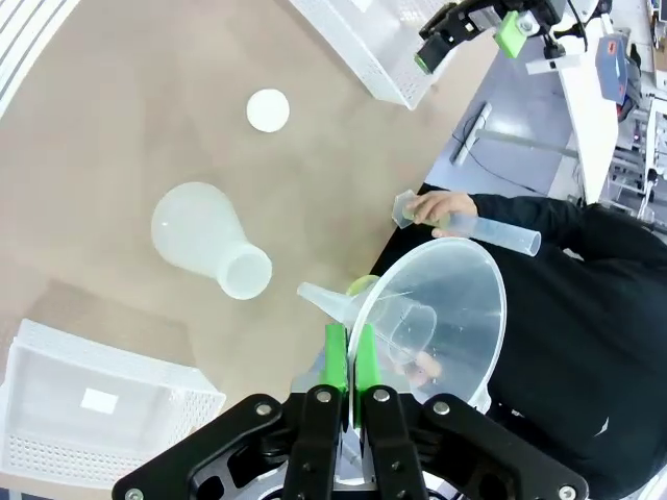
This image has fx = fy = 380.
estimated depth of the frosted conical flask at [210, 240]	33 centimeters
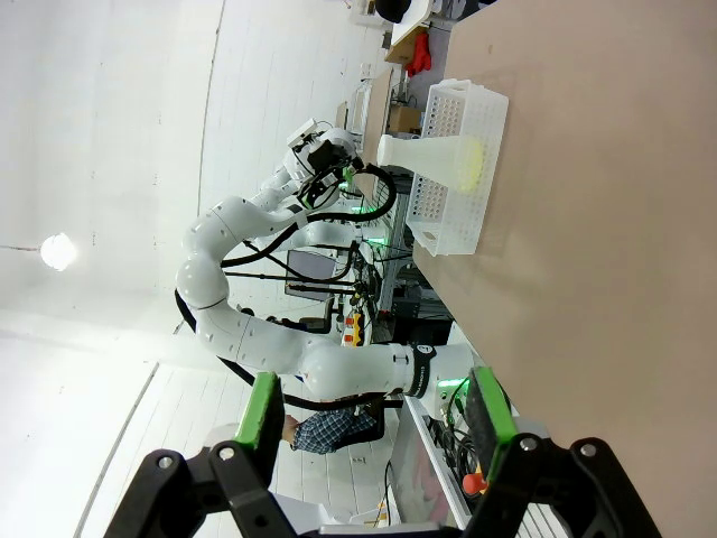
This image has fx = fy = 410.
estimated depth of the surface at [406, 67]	438 centimeters
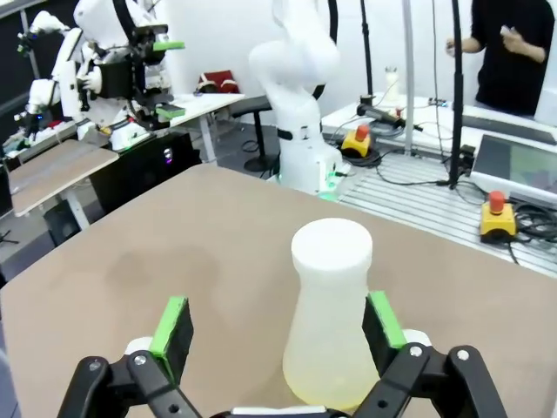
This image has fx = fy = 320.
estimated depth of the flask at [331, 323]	20 centimeters
